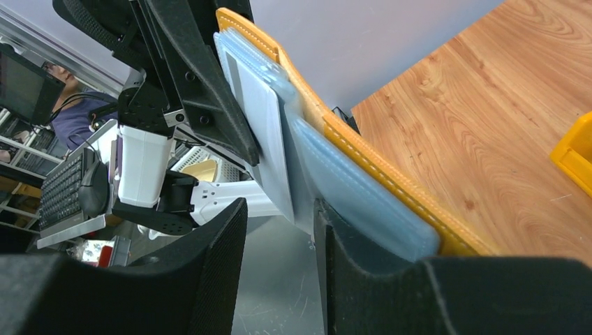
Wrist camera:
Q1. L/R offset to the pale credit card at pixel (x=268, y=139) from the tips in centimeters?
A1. 0.5 centimeters left

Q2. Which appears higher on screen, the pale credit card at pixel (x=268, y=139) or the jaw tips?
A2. the pale credit card at pixel (x=268, y=139)

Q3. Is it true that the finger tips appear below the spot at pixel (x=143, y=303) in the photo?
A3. no

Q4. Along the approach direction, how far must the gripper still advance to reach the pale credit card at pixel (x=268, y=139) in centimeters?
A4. around 1.6 centimeters

